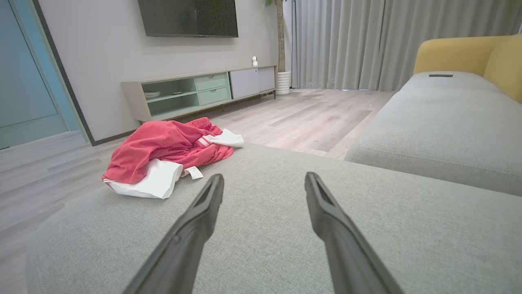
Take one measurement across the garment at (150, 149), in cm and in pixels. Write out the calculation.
True size ≈ 24.6 cm
Edge pixels: (110, 160), (222, 132)
Size in the image = sqrt((222 - 110)^2 + (160 - 132)^2) = 115 px
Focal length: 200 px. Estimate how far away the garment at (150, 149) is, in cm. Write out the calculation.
Distance = focal length * true size / size in the image = 200 * 24.6 / 115 = 42.8 cm
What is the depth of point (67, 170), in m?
1.410
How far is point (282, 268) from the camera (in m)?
0.206
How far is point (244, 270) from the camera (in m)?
0.209
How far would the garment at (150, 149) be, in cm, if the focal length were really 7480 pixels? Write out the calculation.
Distance = focal length * true size / size in the image = 7480 * 24.6 / 115 = 1600.1 cm
